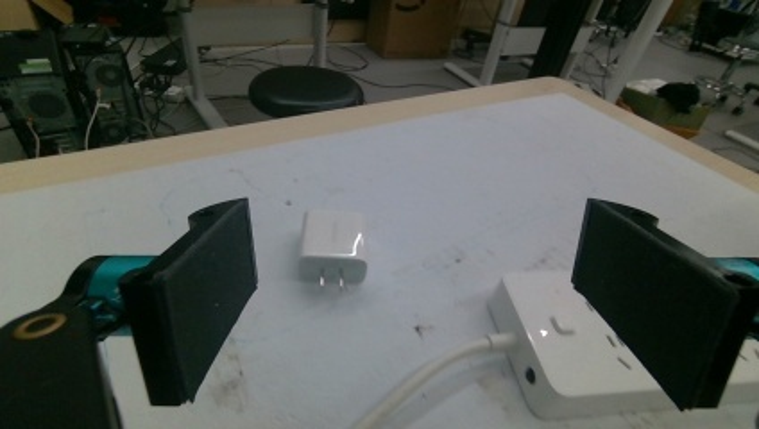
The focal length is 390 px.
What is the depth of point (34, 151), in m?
1.186
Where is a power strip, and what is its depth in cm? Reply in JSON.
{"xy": [584, 378], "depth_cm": 21.4}
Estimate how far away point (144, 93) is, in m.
1.650
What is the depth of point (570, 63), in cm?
239.3
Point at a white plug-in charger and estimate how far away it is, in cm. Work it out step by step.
Position in the image: (333, 236)
Endpoints: (332, 211), (332, 281)
Size in the image = 281 − 211 = 70 px
Physical size ≈ 5.3 cm
Distance from the camera = focal length × physical size ÷ size in the image = 390 × 5.3 ÷ 70 = 29.5 cm
